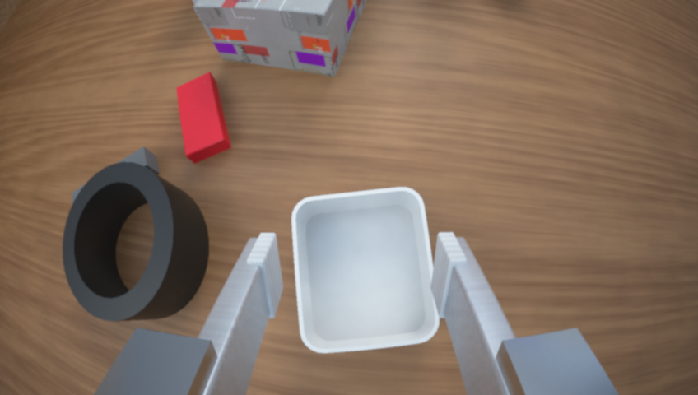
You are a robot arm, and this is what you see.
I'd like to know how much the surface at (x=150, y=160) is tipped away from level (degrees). 89 degrees
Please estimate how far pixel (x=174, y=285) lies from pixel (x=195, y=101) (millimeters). 141 millimeters
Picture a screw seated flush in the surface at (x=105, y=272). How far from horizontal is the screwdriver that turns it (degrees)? 0 degrees
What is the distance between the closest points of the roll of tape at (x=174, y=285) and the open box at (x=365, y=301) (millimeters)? 68 millimeters
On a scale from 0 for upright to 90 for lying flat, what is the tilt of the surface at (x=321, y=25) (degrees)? 0 degrees
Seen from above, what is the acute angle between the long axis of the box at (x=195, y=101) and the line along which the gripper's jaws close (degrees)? 69 degrees
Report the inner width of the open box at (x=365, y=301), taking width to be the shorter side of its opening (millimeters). 70 millimeters
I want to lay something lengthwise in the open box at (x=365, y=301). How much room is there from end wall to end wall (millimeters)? 83 millimeters
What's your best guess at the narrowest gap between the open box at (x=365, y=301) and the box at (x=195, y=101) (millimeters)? 81 millimeters
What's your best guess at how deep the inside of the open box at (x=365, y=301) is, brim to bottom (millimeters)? 31 millimeters
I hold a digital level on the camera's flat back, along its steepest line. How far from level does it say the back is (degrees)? 17 degrees
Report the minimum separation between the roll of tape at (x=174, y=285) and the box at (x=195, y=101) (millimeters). 22 millimeters
